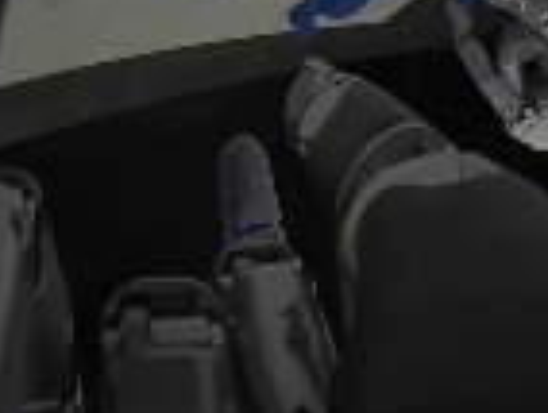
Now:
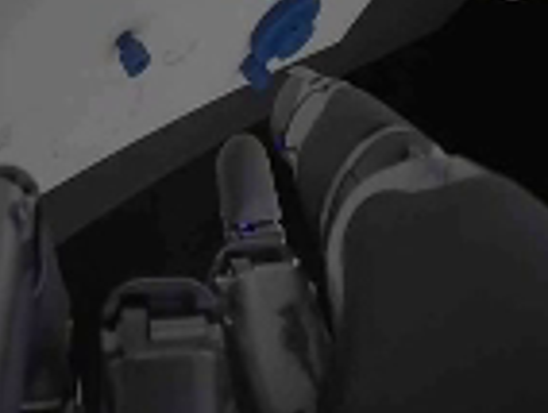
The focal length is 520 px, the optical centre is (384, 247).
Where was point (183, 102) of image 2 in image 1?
[231, 27]
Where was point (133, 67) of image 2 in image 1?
out of view
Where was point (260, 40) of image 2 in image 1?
out of view
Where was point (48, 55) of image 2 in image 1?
out of view
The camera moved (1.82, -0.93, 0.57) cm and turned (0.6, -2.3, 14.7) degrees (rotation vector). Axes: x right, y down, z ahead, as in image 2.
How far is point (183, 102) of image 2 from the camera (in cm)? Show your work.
In image 1: (231, 27)
Lens distortion: too large to triangulate
Depth ≈ 36.1 cm
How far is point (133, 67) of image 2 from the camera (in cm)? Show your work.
In image 1: out of view, so can't triangulate
Depth ≈ 22.0 cm
